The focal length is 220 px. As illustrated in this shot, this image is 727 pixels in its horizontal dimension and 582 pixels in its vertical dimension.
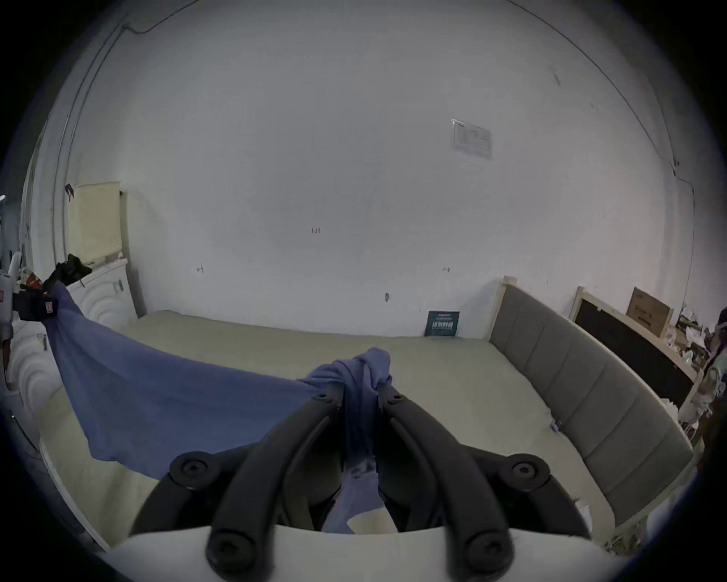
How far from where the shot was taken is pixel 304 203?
0.84m

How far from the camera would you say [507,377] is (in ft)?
2.25

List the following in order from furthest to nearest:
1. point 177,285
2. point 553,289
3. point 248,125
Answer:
point 553,289
point 177,285
point 248,125

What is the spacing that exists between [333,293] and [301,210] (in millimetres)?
400

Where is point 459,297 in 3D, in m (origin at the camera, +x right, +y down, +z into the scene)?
(0.482, 0.029, 1.016)

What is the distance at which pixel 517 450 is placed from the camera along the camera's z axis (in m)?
0.39

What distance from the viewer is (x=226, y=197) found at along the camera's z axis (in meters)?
0.80

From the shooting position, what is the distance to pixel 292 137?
0.73 meters

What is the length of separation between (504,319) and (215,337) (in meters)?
1.38

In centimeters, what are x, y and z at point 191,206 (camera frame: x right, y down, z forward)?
(-85.6, -42.2, 79.4)

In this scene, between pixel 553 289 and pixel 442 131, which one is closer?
pixel 442 131

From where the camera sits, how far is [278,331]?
973mm

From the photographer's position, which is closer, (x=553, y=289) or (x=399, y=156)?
(x=399, y=156)

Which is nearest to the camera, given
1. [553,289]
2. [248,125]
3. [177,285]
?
[248,125]

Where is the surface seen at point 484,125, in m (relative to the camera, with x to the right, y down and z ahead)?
(0.576, -0.788, 0.715)

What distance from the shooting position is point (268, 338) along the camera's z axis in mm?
899

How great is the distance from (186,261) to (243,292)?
1.297ft

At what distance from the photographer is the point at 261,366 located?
71.8 centimetres

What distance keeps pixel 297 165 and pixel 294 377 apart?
0.83 meters

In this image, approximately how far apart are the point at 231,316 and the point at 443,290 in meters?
1.10

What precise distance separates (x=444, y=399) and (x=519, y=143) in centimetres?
124.1

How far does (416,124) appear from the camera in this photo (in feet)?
2.39
